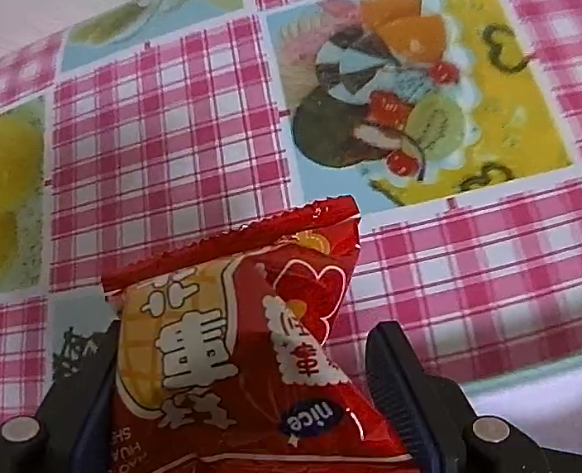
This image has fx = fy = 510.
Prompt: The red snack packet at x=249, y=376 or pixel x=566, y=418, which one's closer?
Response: The red snack packet at x=249, y=376.

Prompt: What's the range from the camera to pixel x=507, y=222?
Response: About 18.5 cm.

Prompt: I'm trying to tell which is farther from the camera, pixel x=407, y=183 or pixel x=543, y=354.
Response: Pixel x=407, y=183.

